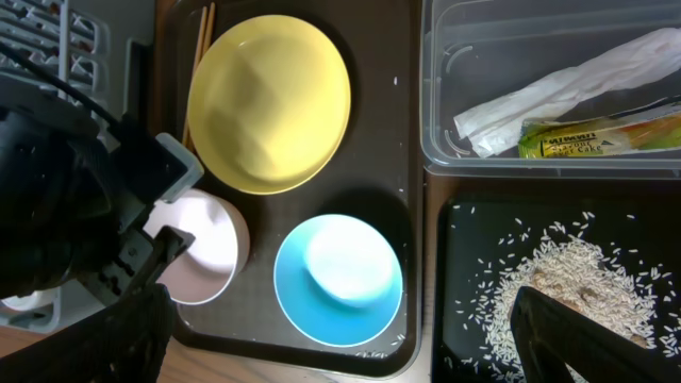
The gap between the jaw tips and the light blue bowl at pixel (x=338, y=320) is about 10 in.
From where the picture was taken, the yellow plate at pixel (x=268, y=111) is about 15 in away.
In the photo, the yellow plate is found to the left of the gripper.
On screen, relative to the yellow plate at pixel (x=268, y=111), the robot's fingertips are lower.
